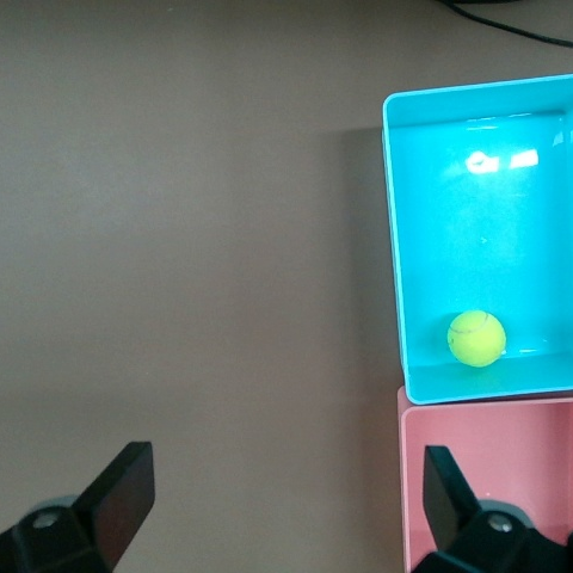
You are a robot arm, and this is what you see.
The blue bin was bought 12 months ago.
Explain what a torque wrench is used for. It tightens bolts or nuts to a specific torque.
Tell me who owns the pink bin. Can't tell from the photo
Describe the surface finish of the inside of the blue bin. Smooth and shiny
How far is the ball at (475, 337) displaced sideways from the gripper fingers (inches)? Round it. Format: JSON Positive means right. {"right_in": 8}
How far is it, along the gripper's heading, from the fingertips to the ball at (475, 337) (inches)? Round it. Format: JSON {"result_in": 15}
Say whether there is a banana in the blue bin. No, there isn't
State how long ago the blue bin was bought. 12 months ago
